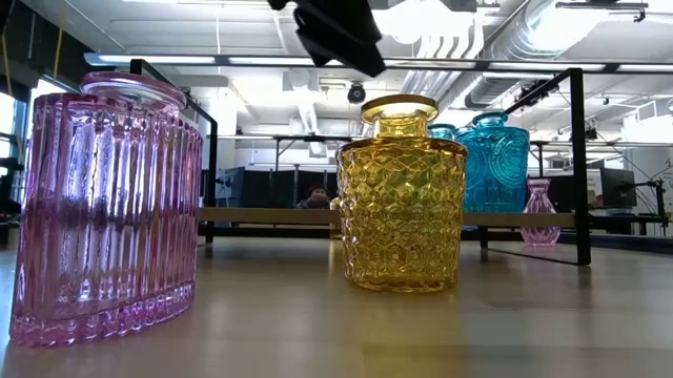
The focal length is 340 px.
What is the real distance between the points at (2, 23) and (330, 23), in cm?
41.2
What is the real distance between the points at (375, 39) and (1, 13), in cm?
43.7
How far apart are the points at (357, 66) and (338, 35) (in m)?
0.028
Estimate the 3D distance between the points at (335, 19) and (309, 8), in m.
0.018
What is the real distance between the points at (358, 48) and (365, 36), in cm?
4.1
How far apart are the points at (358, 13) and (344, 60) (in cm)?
4.9
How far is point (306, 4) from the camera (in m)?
0.192
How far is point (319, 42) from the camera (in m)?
0.242
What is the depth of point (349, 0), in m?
0.189
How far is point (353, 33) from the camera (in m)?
0.190
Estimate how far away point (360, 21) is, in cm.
19.0
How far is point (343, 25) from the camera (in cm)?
19.1
